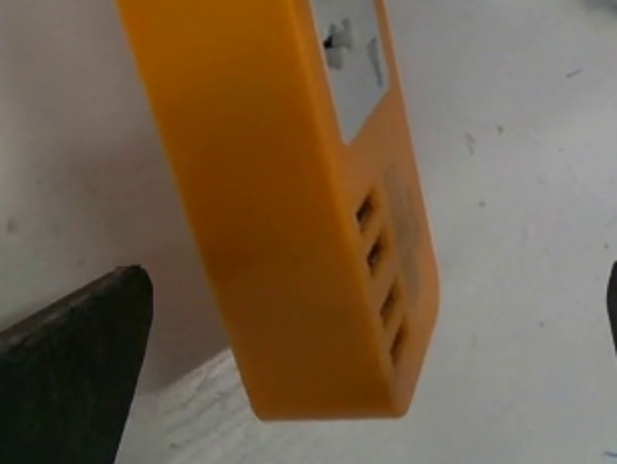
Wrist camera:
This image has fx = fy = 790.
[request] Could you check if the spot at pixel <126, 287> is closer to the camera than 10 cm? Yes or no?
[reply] No.
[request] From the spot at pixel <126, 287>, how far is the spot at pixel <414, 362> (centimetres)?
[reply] 5.9
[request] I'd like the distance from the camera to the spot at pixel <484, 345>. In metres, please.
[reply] 0.252
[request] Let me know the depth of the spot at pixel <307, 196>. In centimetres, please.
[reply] 13.2
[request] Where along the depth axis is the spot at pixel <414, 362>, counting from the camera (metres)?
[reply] 0.164
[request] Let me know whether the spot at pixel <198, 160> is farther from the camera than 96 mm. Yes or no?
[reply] Yes.
